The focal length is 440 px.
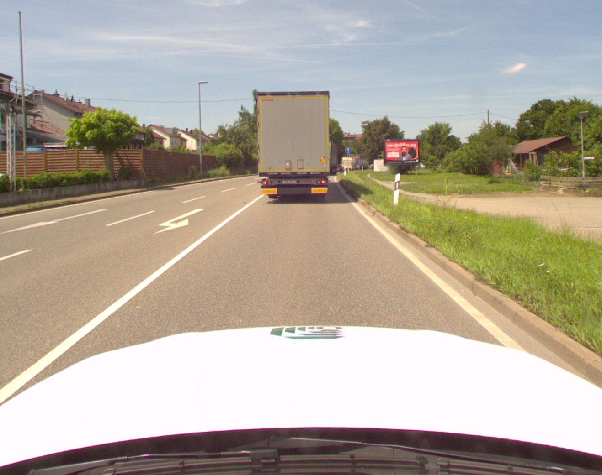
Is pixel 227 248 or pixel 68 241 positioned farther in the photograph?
pixel 68 241

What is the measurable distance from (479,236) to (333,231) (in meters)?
3.40

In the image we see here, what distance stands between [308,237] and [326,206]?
20.9 feet

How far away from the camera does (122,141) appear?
77.2ft

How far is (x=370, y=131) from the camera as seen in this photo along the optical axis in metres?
69.5

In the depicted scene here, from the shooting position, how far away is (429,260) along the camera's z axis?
6824 millimetres

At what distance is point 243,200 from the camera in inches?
693

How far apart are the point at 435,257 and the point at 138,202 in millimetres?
12999

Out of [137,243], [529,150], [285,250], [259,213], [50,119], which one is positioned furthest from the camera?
[529,150]

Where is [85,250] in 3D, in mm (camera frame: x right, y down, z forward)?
(-3768, 190, 7876)

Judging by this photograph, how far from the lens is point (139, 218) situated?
39.8ft

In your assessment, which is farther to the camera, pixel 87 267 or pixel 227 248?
pixel 227 248

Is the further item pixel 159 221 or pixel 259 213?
pixel 259 213

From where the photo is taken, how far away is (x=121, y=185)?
23190 millimetres

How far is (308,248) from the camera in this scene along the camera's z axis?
25.1 ft

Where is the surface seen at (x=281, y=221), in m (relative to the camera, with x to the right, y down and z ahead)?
(-0.50, -0.46, 11.42)

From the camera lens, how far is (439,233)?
25.6 ft

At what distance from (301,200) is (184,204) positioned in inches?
169

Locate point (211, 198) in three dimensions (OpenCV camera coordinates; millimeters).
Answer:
(-3790, -1689, 18631)

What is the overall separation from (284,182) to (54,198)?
9.44 meters

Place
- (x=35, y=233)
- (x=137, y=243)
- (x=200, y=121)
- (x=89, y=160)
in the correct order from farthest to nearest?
(x=200, y=121) > (x=89, y=160) > (x=35, y=233) > (x=137, y=243)

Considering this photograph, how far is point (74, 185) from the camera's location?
1904cm

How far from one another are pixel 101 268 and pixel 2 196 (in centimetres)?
1109
